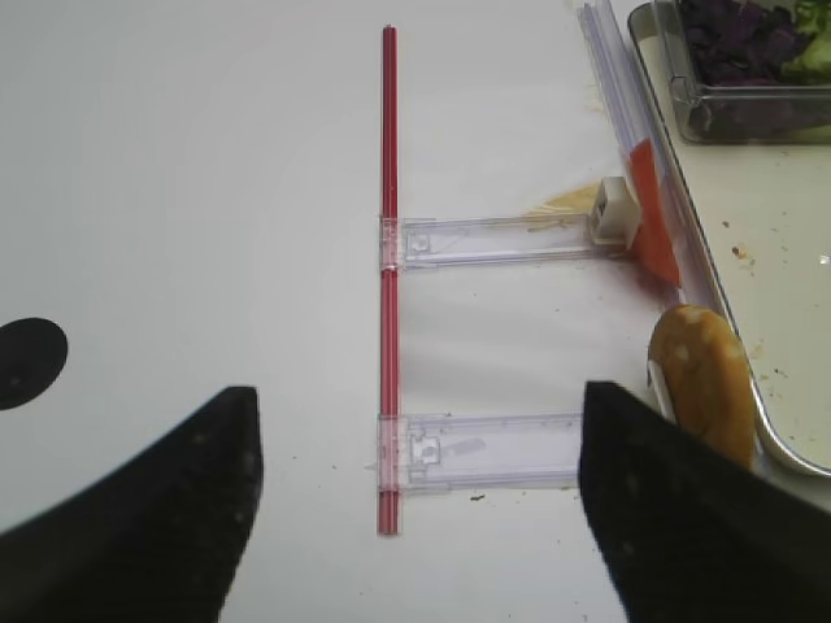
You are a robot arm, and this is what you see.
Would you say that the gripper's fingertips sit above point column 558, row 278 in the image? No
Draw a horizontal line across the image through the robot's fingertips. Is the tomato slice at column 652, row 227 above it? Yes
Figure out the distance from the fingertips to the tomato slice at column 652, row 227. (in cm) Around 27.0cm
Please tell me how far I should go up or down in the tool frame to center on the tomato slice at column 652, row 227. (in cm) 3.0cm down
